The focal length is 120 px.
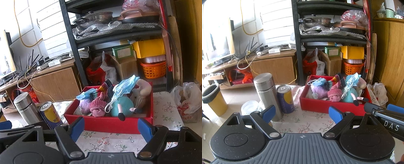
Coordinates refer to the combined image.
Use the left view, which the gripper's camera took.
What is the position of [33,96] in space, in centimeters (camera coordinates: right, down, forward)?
(-59.3, 11.0, 91.6)

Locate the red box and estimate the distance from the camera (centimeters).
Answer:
[110,123], 31.5 centimeters

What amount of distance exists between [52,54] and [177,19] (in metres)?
1.17

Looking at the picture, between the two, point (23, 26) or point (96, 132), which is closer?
point (96, 132)

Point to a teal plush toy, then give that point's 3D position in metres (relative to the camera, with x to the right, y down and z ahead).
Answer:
(122, 107), at (0.055, 0.066, 0.301)

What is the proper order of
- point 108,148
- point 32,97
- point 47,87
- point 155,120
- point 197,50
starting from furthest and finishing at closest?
point 32,97, point 47,87, point 197,50, point 155,120, point 108,148

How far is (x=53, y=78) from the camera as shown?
2.614 feet

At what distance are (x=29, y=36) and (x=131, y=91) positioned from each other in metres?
1.24

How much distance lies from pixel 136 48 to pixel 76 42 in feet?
1.25

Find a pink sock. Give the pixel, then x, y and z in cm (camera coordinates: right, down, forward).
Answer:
(98, 107), at (-0.7, 6.7, 31.3)

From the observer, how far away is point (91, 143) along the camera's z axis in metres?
0.32

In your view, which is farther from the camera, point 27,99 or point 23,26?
point 23,26

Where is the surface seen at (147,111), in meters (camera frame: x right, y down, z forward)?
(0.146, 0.092, 0.341)

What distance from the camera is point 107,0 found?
2.082 feet

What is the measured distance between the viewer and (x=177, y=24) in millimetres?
754

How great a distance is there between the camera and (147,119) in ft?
0.87

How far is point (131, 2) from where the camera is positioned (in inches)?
20.09

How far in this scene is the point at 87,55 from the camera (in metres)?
0.82

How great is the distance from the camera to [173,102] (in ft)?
1.21

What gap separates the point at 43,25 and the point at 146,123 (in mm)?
1180
